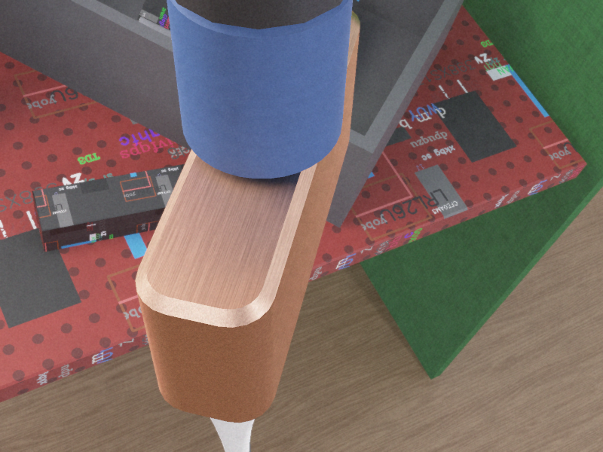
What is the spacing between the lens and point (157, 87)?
0.782 meters

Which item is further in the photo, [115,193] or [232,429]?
[115,193]

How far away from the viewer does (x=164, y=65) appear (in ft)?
2.472

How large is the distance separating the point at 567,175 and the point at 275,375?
75.1cm

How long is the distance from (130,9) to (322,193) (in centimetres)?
70.2

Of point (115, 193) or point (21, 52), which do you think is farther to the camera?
point (21, 52)

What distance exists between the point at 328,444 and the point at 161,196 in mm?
743

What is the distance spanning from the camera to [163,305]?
21.1cm

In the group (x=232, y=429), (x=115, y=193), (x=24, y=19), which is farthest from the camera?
(x=24, y=19)

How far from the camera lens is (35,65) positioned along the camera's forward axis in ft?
2.763

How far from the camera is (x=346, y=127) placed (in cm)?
30.4

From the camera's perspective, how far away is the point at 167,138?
834 millimetres

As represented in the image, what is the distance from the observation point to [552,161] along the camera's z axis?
3.011ft

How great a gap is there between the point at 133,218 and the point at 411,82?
278mm

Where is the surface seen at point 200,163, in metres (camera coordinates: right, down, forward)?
(-0.028, -0.018, 0.239)

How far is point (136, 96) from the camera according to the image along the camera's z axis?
80.6 cm

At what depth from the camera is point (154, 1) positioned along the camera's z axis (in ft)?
2.678

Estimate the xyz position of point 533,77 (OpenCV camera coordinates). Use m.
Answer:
(0.276, -0.176, 1.011)

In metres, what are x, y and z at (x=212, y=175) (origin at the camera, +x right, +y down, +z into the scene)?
(-0.025, -0.014, 0.236)

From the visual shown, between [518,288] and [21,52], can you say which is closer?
[21,52]

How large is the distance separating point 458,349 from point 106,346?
78.4cm

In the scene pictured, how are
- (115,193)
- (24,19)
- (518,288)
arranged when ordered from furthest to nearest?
(518,288) > (24,19) > (115,193)

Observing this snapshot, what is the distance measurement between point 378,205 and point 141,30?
28.1cm
